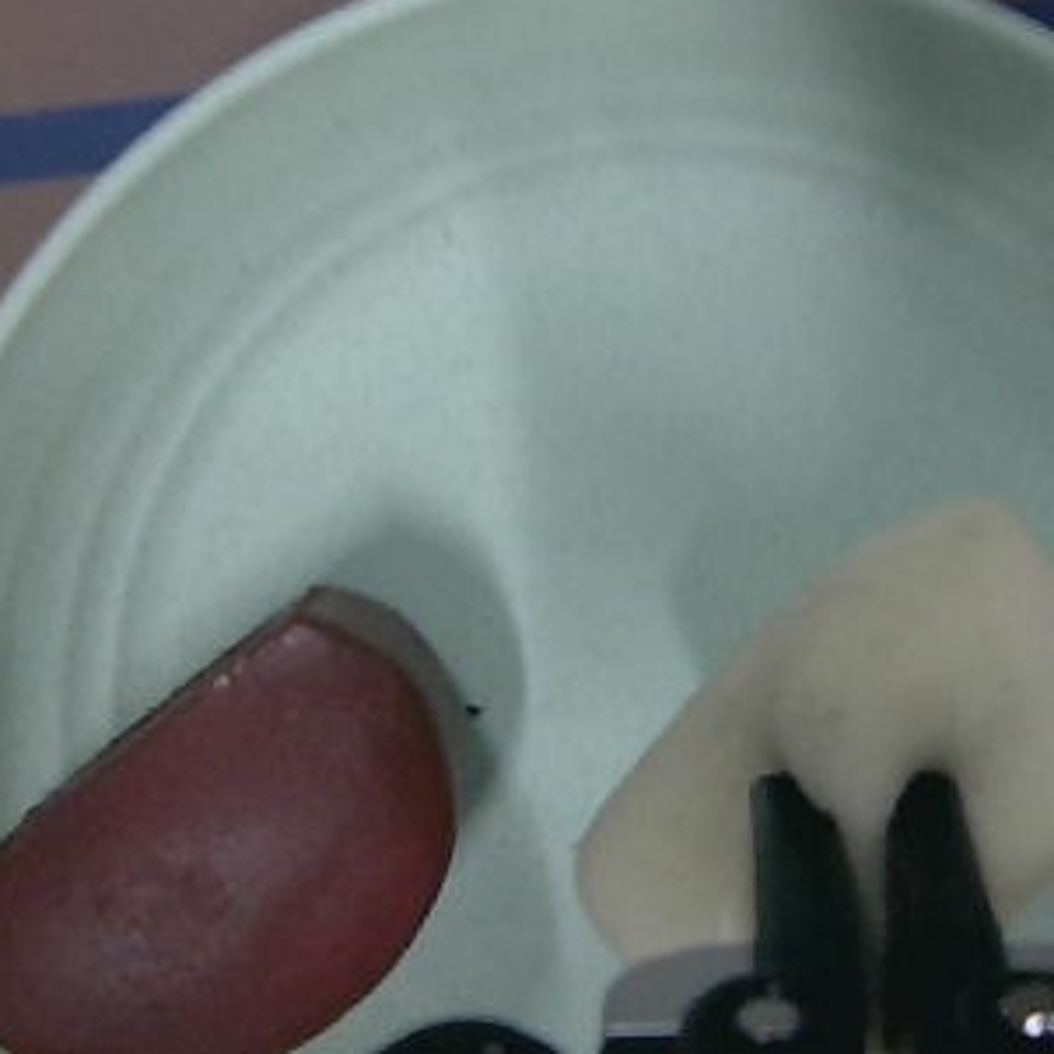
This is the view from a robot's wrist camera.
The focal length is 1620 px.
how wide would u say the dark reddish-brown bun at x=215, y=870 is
0.041m wide.
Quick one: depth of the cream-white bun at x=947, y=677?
Looks like 0.203m.
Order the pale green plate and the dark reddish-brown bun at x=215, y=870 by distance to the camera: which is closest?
The dark reddish-brown bun is the nearer one.
